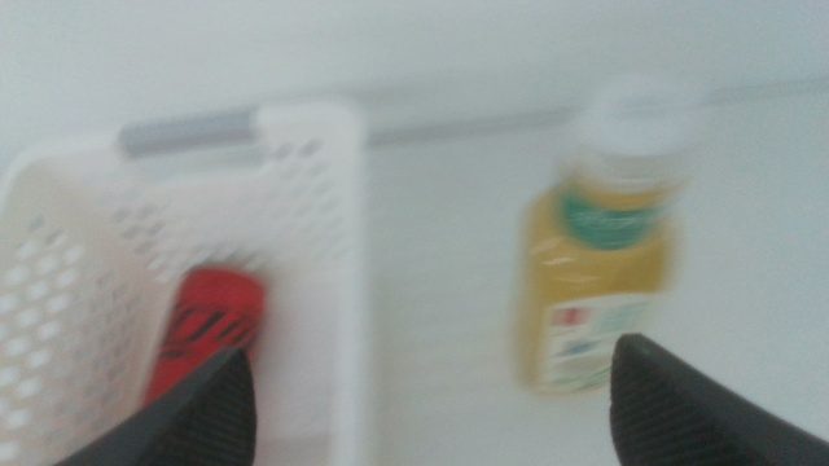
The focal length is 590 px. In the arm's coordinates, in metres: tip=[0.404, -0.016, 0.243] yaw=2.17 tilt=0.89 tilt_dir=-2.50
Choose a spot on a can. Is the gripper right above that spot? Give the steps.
Can: at (207, 329)
Spot straight below the gripper: below the picture
Offset right in the picture ≈ -0.142 m
Offset up in the picture ≈ 0.097 m
Picture right, in the arm's axes = (cos(yaw), sin(yaw)) = (cos(2.17), sin(2.17)) = (-0.564, 0.826)
Picture up, in the arm's axes = (-sin(yaw), cos(yaw)) = (-0.826, -0.564)
Move = offset right × picture right + offset up × picture up = -0.142 × (-0.564, 0.826) + 0.097 × (-0.826, -0.564) = (0.000, -0.172) m
Target = tip + move = (0.404, -0.016) + (0.000, -0.172) = (0.404, -0.188) m
Distance to move = √(0.000² + (-0.172)²) = 0.172 m
Lined up (within 0.02 m)? 0.172 ≥ 0.02, so no
